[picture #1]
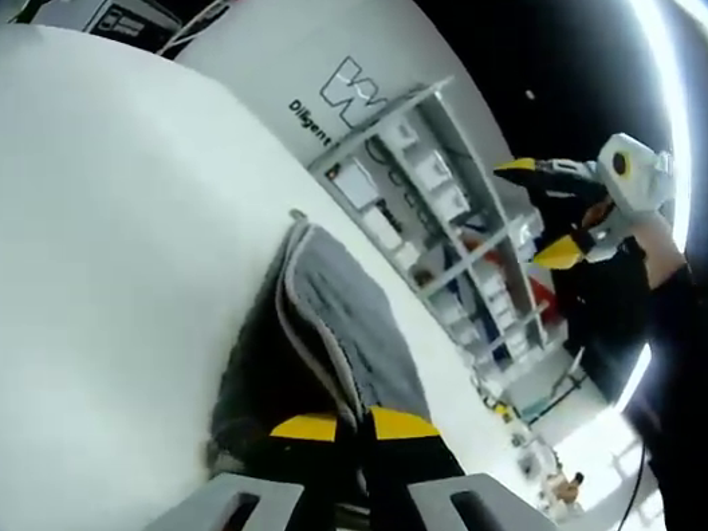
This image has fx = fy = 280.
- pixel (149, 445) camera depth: 0.06m
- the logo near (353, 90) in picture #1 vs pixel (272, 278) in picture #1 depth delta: 2.05m
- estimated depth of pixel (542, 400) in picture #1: 1.63m
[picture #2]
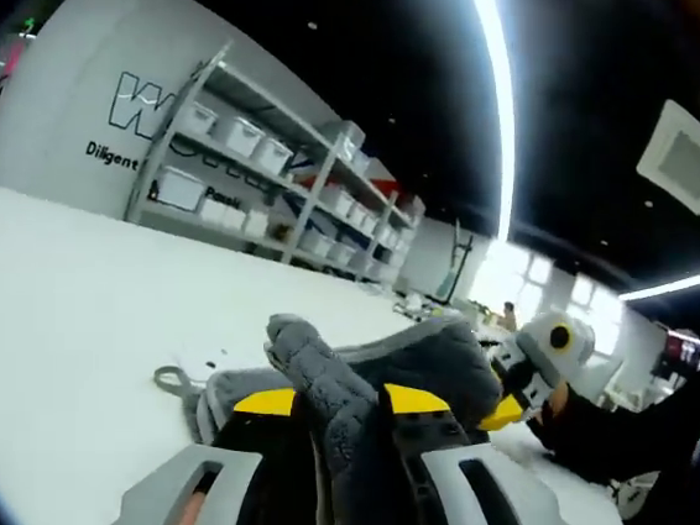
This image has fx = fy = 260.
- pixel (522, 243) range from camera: 4.94m
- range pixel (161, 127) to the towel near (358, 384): 2.49m
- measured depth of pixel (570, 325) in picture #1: 4.00m
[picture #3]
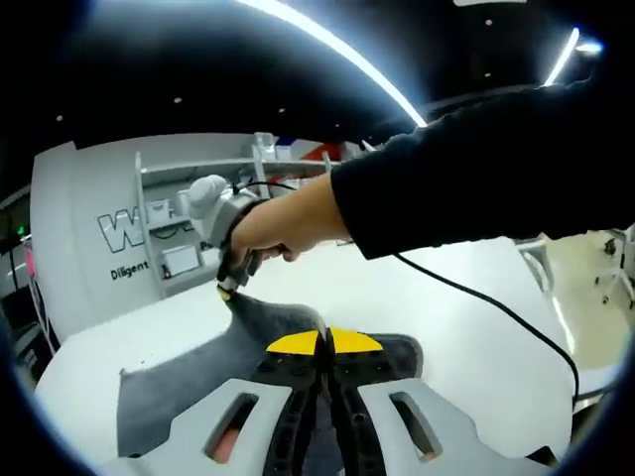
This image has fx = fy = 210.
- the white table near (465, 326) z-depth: 0.22m
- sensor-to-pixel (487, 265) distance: 0.36m
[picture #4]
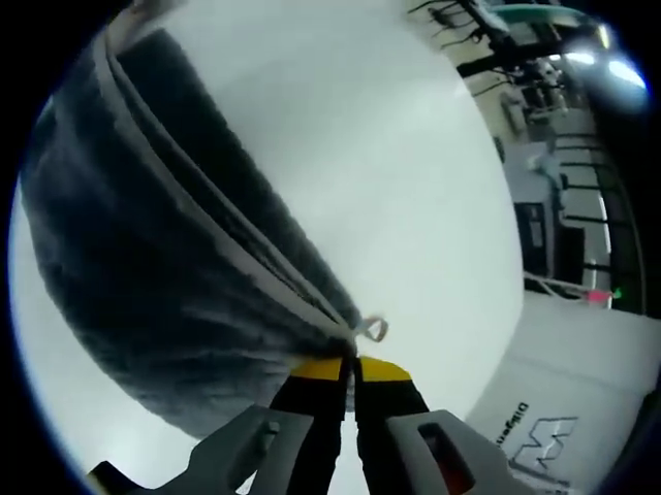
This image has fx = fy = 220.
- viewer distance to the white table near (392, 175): 0.20m
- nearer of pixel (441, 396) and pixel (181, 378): Pixel (181, 378)
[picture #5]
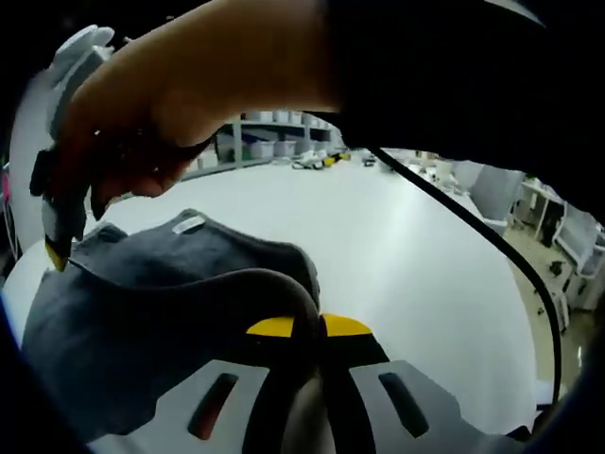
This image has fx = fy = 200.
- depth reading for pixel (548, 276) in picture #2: 4.54m
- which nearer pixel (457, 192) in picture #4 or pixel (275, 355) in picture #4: Pixel (275, 355) in picture #4
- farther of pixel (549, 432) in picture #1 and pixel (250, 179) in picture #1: Pixel (549, 432) in picture #1
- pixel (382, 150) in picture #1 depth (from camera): 2.55m
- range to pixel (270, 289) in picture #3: 0.63m
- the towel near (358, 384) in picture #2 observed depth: 0.11m
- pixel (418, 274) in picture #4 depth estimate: 0.23m
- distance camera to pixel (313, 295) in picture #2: 0.75m
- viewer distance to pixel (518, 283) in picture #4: 0.51m
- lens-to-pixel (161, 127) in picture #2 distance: 1.59m
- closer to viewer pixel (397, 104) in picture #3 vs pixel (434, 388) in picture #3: Pixel (434, 388) in picture #3
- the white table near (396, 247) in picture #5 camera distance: 0.23m
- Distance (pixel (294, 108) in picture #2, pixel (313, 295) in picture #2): 2.69m
